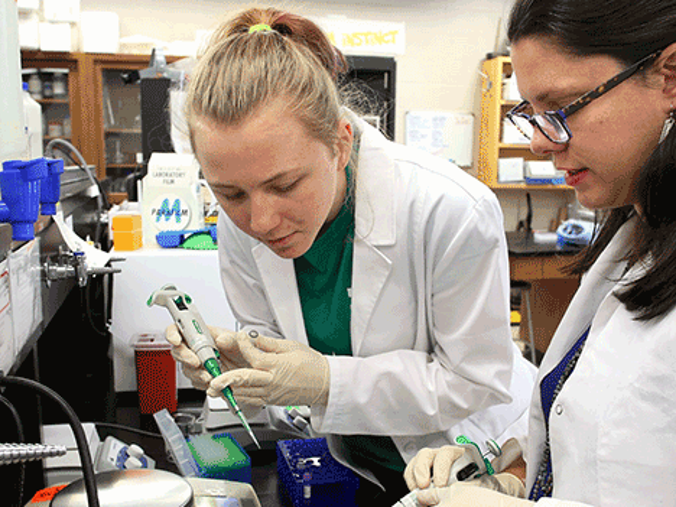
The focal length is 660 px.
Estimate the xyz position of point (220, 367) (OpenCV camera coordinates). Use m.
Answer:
(-0.21, 0.20, 1.17)

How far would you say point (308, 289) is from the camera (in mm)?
1420

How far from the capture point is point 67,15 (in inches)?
189

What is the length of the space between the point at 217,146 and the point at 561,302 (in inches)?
160

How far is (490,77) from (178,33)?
2721 mm

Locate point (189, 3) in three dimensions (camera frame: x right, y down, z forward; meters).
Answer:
(-1.23, -2.08, 5.56)

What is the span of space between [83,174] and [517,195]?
4.62 meters

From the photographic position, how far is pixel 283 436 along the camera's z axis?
1.47 m

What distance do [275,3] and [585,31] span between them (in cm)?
78

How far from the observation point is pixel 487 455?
111 centimetres

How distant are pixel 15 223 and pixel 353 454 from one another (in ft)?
2.71

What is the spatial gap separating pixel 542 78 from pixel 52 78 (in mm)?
5077

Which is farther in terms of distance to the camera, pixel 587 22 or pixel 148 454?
pixel 148 454

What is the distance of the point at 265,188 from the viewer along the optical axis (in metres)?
1.05

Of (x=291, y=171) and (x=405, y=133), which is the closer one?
(x=291, y=171)

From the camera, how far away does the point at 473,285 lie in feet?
4.01

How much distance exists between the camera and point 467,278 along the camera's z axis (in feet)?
4.00

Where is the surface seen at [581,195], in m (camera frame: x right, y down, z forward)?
(0.31, -0.07, 0.85)

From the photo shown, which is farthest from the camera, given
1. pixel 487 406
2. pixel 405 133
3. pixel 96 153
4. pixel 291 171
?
pixel 405 133

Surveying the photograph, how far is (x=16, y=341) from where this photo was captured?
1105 millimetres

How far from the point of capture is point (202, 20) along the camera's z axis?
18.4ft

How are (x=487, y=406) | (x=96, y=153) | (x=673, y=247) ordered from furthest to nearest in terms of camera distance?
(x=96, y=153) → (x=487, y=406) → (x=673, y=247)

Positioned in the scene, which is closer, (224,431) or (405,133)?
(224,431)
